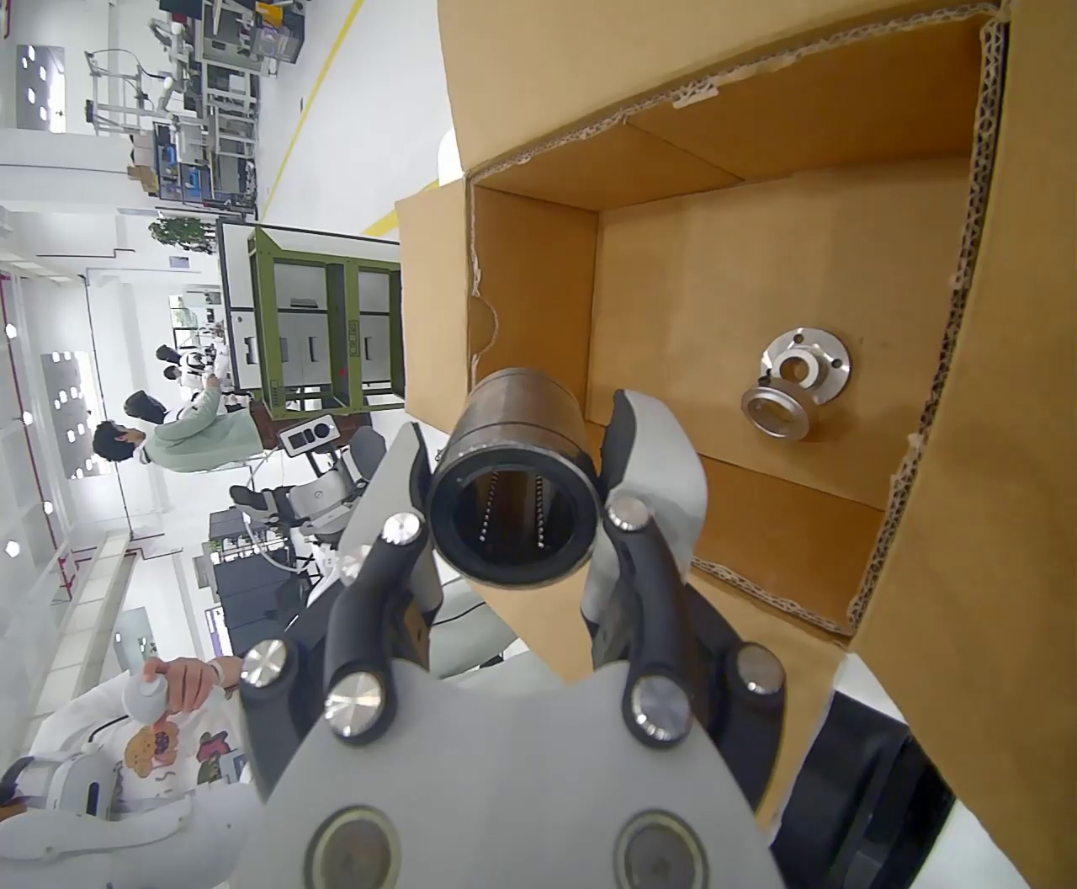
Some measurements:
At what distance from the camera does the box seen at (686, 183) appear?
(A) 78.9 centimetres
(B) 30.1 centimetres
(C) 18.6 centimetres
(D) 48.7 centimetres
B
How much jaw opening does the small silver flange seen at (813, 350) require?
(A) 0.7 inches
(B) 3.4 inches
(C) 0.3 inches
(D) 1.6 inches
D
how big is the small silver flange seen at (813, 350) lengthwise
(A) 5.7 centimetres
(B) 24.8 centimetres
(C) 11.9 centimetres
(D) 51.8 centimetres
A
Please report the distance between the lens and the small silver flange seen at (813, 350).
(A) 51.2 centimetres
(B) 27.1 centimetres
B
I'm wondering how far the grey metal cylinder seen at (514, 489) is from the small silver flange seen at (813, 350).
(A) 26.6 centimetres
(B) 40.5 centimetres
A
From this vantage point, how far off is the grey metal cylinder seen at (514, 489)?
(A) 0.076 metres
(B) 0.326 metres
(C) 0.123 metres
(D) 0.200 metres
C
